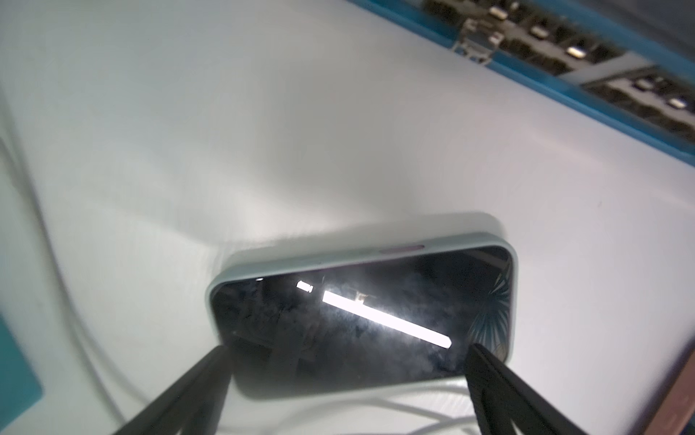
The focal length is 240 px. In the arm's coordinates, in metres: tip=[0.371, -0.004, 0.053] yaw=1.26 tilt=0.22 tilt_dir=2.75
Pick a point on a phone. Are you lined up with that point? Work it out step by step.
Phone: pixel (370, 318)
Where the gripper would land: (346, 310)
Error right in the image ~ 0.012 m
Error up in the image ~ -0.005 m
Image right, in the arm's axes = (cos(yaw), sin(yaw)) = (cos(1.26), sin(1.26)) = (0.306, 0.952)
Image up, in the arm's axes = (-sin(yaw), cos(yaw)) = (-0.952, 0.306)
Move = error right * image right + error up * image up = 0.012 * (0.306, 0.952) + (-0.005) * (-0.952, 0.306) = (0.008, 0.010) m
Goal = tip + move = (0.371, -0.004) + (0.008, 0.010) = (0.379, 0.006) m
Distance to move = sqrt(0.008**2 + 0.010**2) = 0.013 m
Lined up (within 0.02 m)? 0.013 < 0.02, so yes
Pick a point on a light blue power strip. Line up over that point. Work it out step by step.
Light blue power strip: pixel (616, 118)
Where the gripper would land: (346, 310)
Error right in the image ~ 0.113 m
Error up in the image ~ 0.084 m
Image right, in the arm's axes = (cos(yaw), sin(yaw)) = (cos(1.26), sin(1.26)) = (0.306, 0.952)
Image up, in the arm's axes = (-sin(yaw), cos(yaw)) = (-0.952, 0.306)
Move = error right * image right + error up * image up = 0.113 * (0.306, 0.952) + 0.084 * (-0.952, 0.306) = (-0.045, 0.133) m
Goal = tip + move = (0.371, -0.004) + (-0.045, 0.133) = (0.326, 0.129) m
Distance to move = sqrt((-0.045)**2 + 0.133**2) = 0.140 m
Lined up before the move (within 0.02 m)? 0.140 >= 0.02, so no
